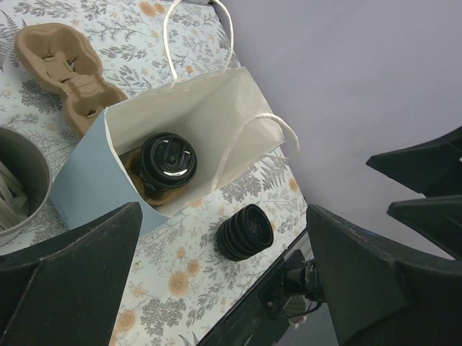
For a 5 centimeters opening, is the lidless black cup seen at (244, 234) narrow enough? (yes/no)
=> No
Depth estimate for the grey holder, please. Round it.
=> Roughly 32 centimeters
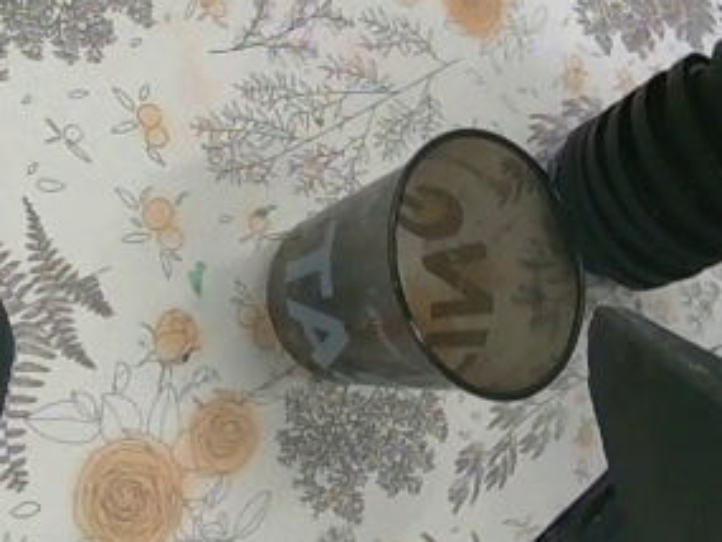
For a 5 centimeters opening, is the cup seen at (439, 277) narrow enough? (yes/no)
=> No
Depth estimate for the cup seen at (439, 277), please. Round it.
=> Roughly 35 centimeters
